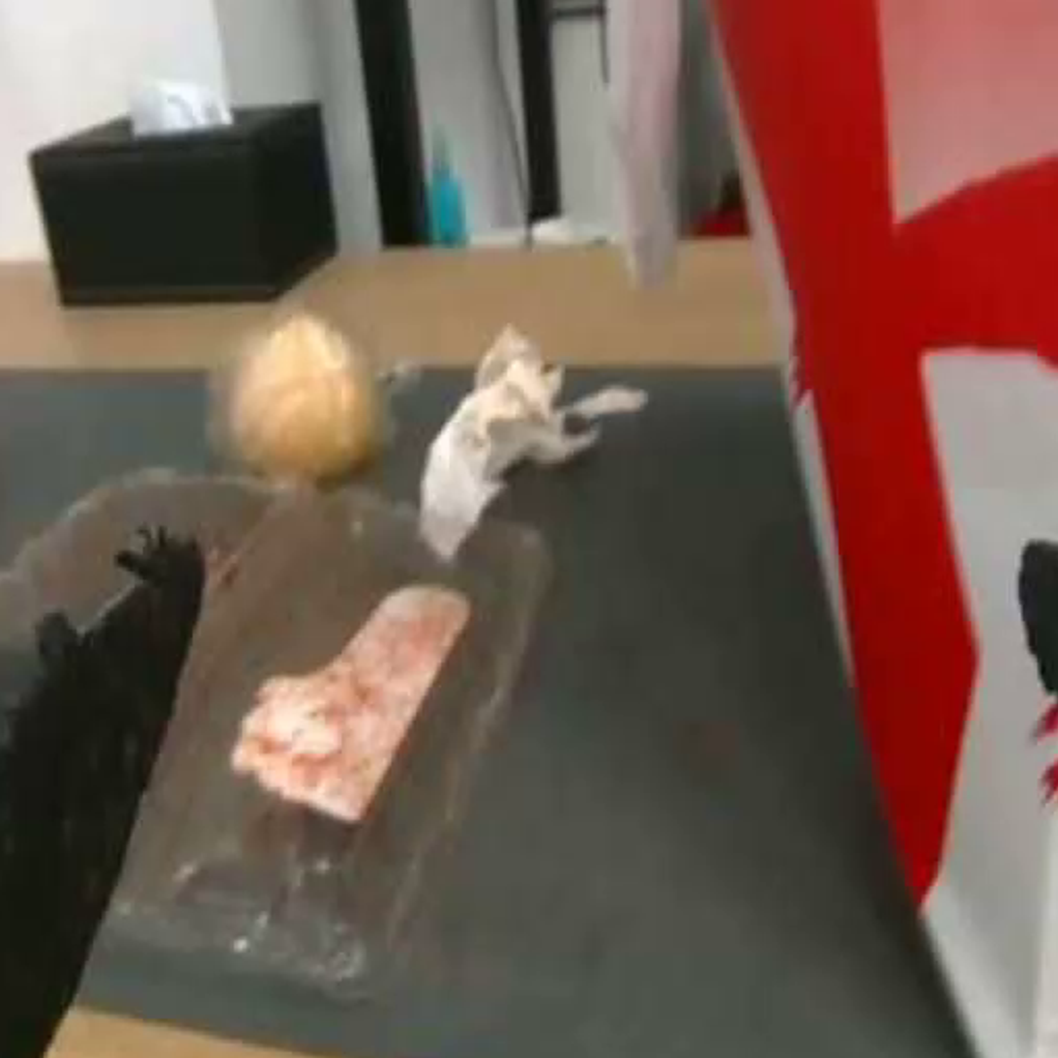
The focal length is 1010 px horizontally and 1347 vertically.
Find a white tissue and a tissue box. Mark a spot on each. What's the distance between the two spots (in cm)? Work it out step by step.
White tissue: at (164, 102), depth ≈ 82.9 cm
Tissue box: at (179, 216), depth ≈ 79.9 cm
Difference across the image ≈ 8.2 cm
Depth difference = 82.9 - 79.9 = 3.0 cm
Total distance = √(difference across the image² + depth difference²) = √(8.2² + 3.0²) = 8.7 cm
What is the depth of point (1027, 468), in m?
0.188
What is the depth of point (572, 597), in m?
0.416
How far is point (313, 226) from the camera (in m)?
0.849
